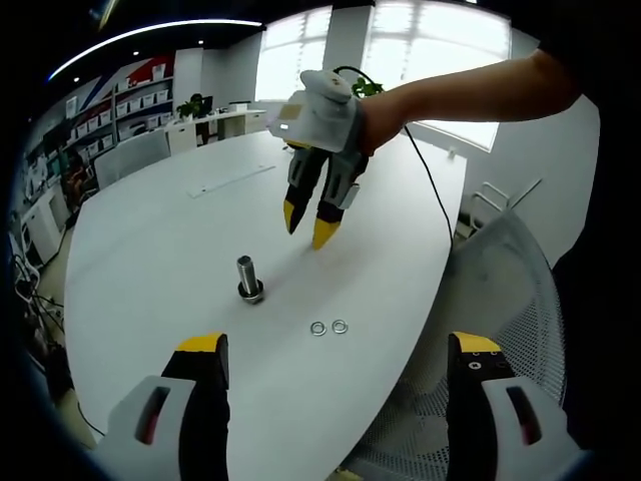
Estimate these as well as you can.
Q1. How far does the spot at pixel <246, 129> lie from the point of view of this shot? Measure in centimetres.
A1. 253.6

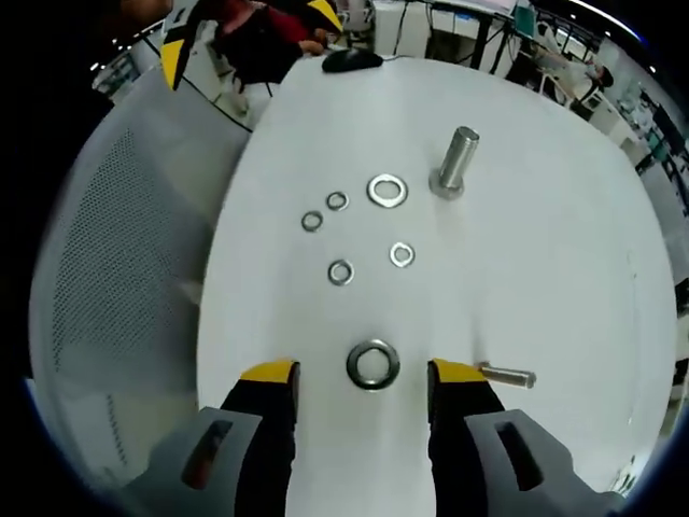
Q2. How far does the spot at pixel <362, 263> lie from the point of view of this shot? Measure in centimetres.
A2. 16.4

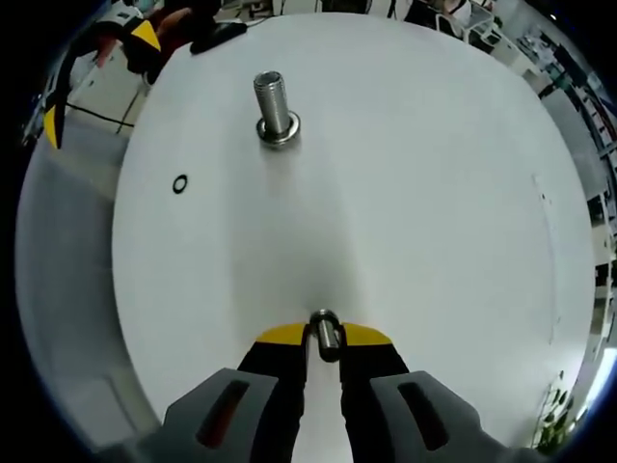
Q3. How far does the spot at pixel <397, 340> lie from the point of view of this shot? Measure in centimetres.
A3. 13.0

